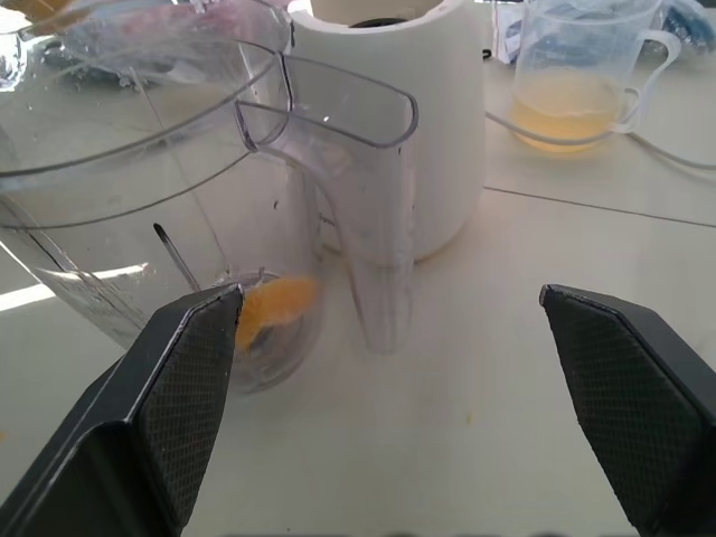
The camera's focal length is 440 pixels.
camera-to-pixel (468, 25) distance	8 inches.
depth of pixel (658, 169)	13 inches.
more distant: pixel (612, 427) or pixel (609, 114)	Pixel (609, 114).
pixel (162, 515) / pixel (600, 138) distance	15 inches.
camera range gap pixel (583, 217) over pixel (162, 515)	10 inches.
